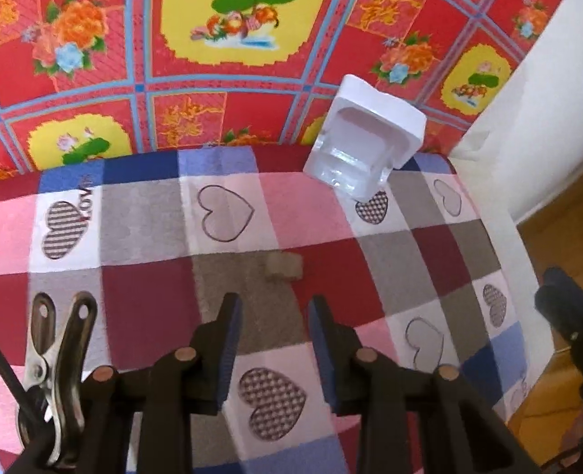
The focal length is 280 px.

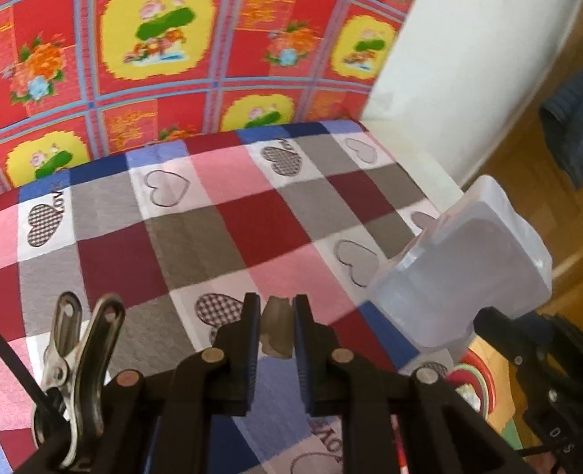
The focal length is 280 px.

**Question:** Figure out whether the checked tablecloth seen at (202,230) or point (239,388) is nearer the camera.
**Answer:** point (239,388)

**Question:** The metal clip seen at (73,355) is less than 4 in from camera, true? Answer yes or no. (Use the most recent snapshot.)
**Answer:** yes

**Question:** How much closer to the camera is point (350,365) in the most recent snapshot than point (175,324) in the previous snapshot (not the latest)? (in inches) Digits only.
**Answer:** 4.0

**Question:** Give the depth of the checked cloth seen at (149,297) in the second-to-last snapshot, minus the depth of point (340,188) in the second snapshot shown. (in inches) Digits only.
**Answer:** -6.4

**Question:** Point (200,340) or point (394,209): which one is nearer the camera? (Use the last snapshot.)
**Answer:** point (200,340)

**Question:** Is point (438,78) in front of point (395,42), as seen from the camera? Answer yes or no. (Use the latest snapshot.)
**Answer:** no

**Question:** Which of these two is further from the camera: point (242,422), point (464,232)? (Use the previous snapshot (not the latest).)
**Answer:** point (464,232)

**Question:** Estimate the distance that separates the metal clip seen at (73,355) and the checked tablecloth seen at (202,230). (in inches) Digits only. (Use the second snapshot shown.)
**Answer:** 8.3

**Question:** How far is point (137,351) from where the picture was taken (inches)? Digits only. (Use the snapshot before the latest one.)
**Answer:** 6.2

